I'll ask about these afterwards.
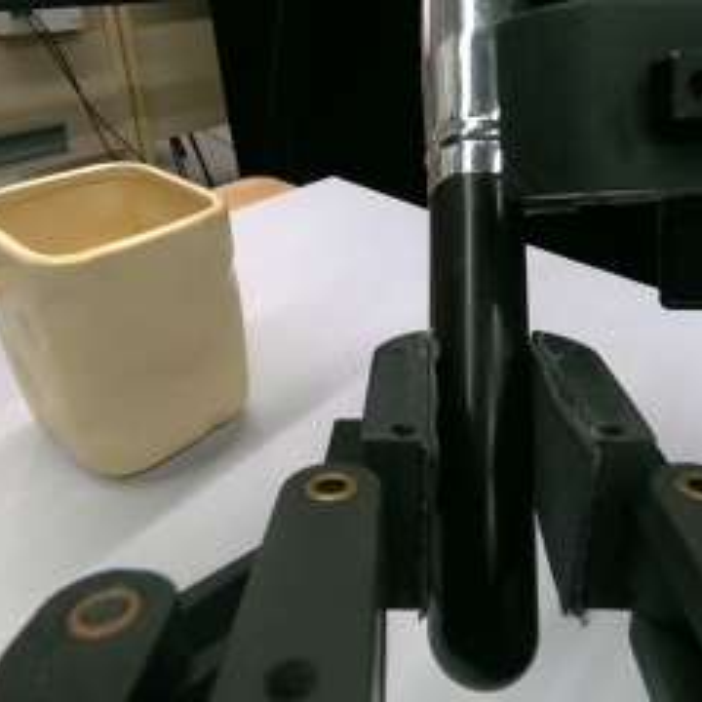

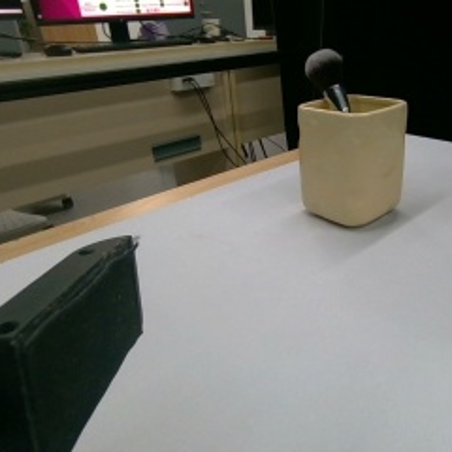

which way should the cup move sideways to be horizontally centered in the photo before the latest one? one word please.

right

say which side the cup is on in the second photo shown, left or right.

right

